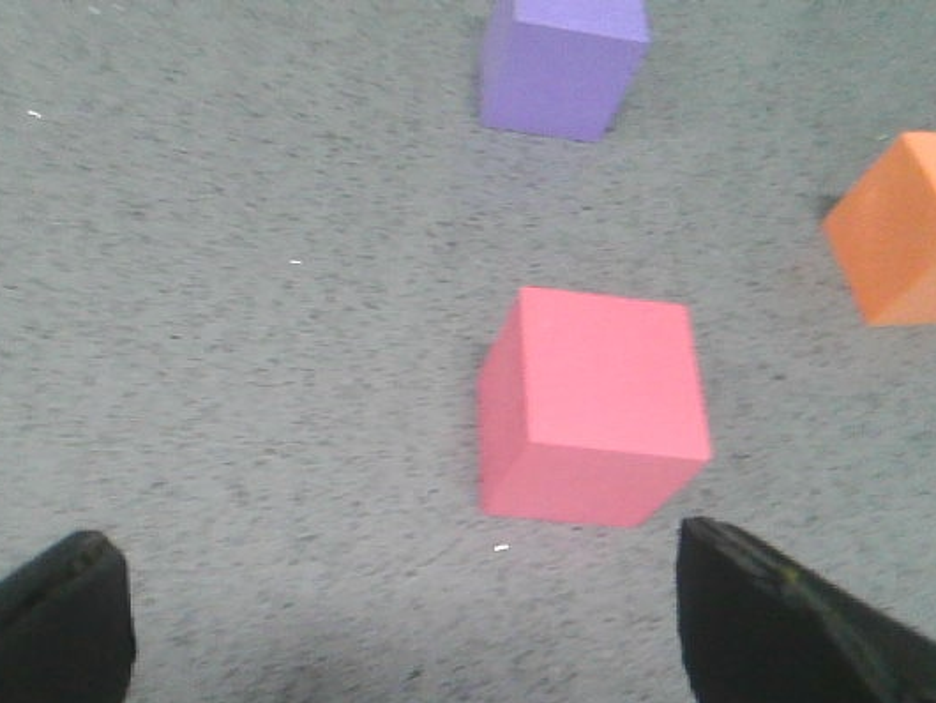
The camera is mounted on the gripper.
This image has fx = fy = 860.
[request] If a vertical line is drawn on the image halfway between the purple cube at <562, 60> and the orange cube at <896, 230>, is the purple cube at <562, 60> to its right or left?
Options: right | left
[reply] left
[request] If you scanned the image starting at its right edge, which would you reach last, the red-pink cube at <588, 387> or the orange cube at <896, 230>?
Options: the red-pink cube | the orange cube
[reply] the red-pink cube
